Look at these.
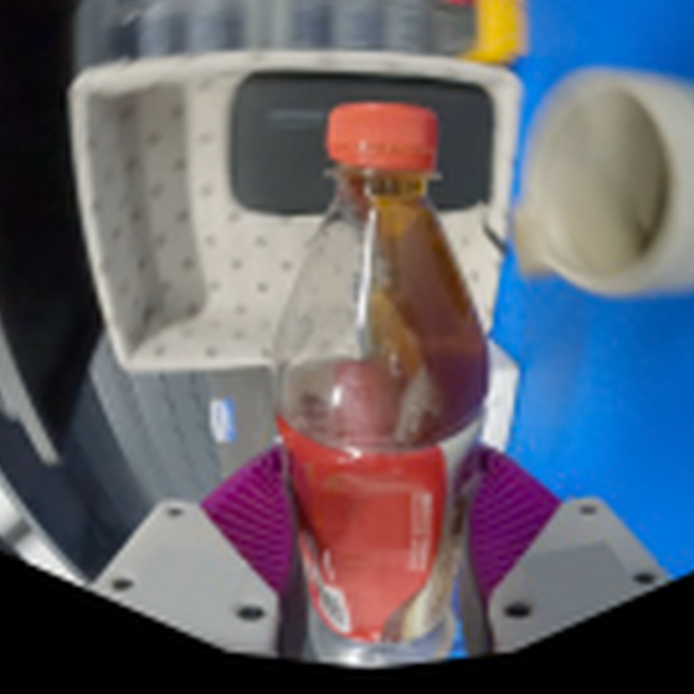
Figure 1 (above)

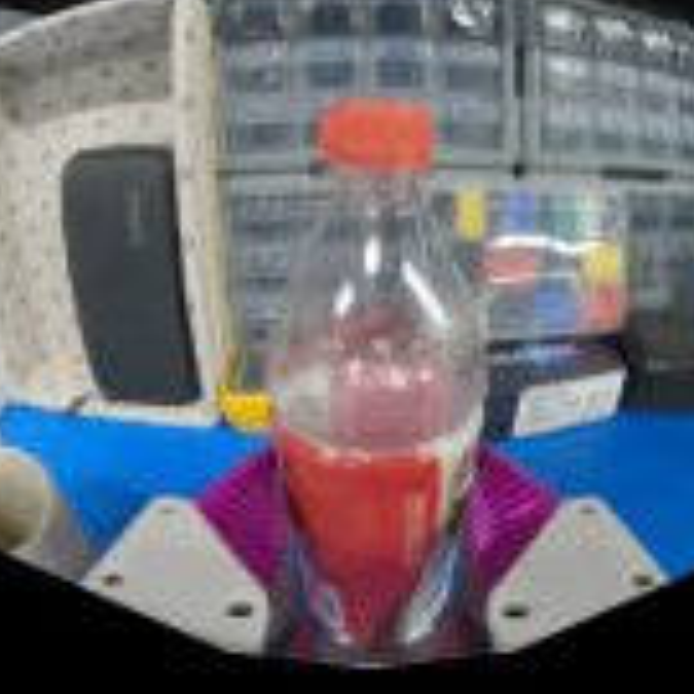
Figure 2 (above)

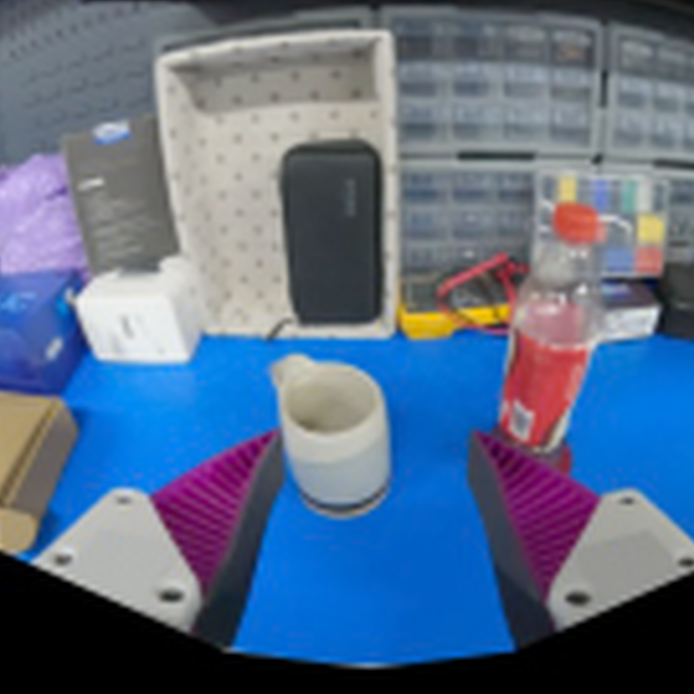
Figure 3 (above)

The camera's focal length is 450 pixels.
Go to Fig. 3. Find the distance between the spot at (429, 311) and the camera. Approximately 50.9cm.
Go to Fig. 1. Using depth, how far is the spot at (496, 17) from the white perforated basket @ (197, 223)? roughly 30.6cm
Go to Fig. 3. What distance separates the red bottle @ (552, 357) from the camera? That's 26.6cm.
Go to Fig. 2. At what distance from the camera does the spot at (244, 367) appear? I'd estimate 37.8cm.
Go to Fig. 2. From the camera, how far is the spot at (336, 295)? Estimated at 9.3cm.
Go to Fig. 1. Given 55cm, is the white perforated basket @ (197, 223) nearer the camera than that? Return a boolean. True
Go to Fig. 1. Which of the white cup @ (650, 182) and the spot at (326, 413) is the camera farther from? The white cup @ (650, 182) is further.
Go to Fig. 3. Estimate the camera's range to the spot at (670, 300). It's roughly 44.1cm from the lens.
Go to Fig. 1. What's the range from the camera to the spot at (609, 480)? Depth: 26.9cm.
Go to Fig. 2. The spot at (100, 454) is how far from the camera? It's roughly 32.2cm from the lens.
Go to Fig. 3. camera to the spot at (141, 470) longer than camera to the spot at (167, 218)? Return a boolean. False
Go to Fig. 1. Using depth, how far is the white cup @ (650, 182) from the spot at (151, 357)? Around 37.6cm, point to point.
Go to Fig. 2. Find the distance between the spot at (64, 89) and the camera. Somewhere near 30.1cm.
